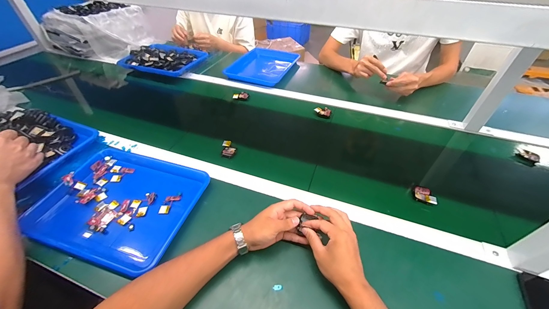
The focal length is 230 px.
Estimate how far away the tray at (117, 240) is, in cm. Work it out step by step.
Opposite edges: (30, 207), (160, 259)
True size ~ 31.9 cm
Size in pixels = sqrt((160 - 30)**2 + (259 - 207)**2) = 140 px
Depth = focal length * true size / size in pixels = 230 * 31.9 / 140 = 52.4 cm
